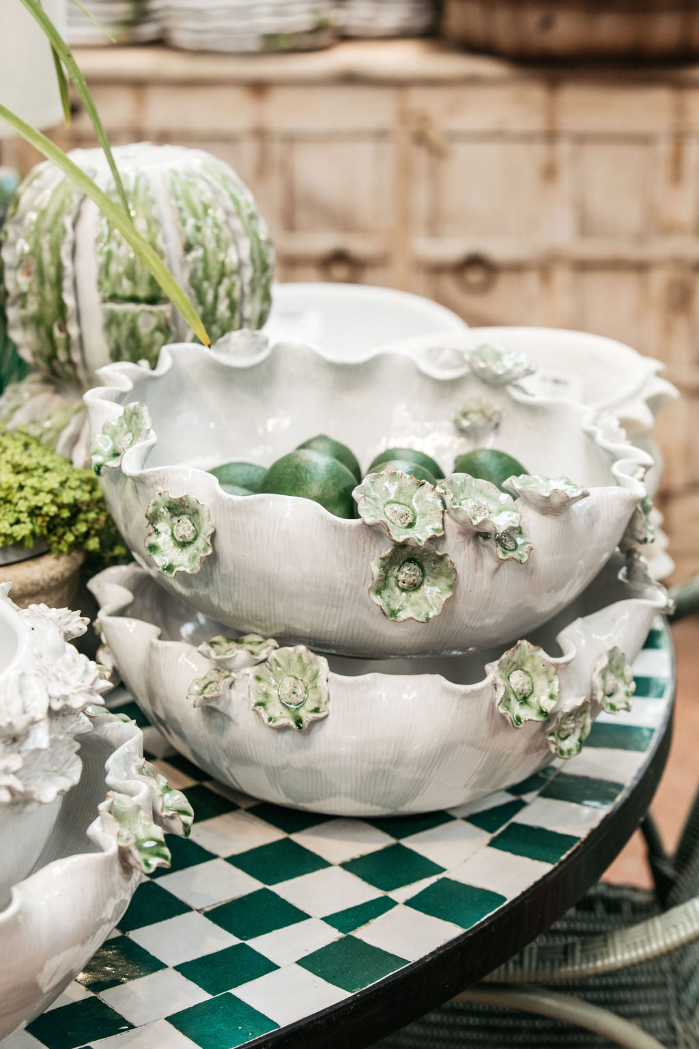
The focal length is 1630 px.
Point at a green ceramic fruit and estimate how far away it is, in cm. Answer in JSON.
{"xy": [312, 481], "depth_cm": 114.5}
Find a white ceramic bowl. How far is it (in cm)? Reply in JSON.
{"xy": [371, 702], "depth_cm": 108.4}
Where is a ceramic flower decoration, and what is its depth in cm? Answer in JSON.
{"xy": [401, 506], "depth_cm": 103.0}
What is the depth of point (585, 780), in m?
1.229
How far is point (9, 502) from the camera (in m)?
1.229
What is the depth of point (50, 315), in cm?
139.0
